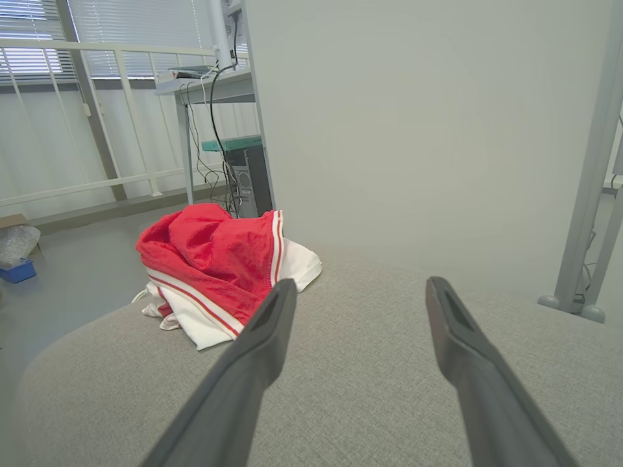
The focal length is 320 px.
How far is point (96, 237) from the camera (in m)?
2.400
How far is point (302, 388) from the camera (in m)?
0.280
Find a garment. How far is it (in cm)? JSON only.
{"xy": [215, 266], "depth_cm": 37.0}
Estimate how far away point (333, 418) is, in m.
0.252
